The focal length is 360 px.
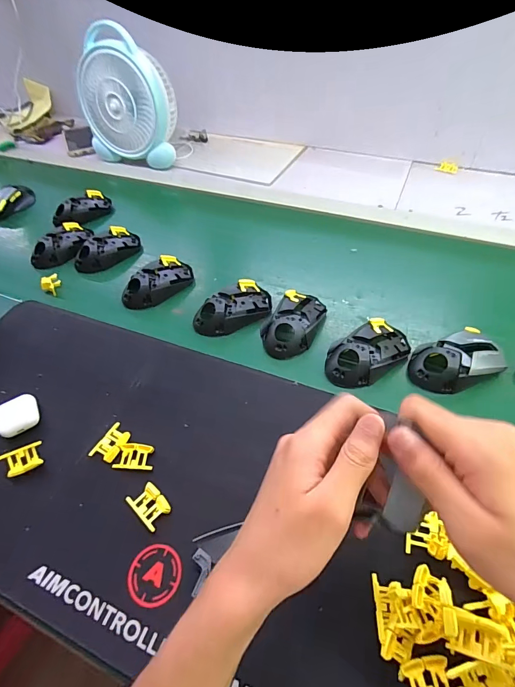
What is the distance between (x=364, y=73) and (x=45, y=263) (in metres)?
0.782

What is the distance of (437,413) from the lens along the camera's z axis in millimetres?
210

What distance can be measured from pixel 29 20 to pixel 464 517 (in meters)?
1.341

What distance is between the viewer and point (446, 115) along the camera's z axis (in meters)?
0.765

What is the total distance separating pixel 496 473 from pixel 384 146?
88.0 centimetres

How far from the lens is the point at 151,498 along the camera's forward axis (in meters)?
0.364

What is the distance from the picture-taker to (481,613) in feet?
0.930

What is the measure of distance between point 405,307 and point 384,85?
591mm

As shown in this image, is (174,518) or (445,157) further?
(445,157)

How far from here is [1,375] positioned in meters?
0.491

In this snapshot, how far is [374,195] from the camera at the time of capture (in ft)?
2.428

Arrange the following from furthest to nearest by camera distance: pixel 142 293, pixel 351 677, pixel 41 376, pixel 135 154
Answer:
pixel 135 154 → pixel 142 293 → pixel 41 376 → pixel 351 677

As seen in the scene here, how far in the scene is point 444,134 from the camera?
2.572 feet

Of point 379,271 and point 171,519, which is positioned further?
point 379,271

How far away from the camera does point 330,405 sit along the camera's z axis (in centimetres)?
24.1

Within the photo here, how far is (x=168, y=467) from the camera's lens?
386 mm

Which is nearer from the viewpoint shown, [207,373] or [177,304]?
[207,373]

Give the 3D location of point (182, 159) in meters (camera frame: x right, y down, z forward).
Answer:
(-0.186, -0.455, 0.894)

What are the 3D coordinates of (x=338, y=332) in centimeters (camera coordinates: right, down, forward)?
(11.4, -1.6, 50.9)

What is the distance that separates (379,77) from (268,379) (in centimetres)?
77.0

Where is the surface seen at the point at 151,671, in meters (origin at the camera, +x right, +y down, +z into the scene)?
(-0.063, 0.195, 0.215)

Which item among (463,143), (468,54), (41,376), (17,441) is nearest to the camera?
(17,441)

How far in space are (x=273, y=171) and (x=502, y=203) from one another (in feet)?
1.556
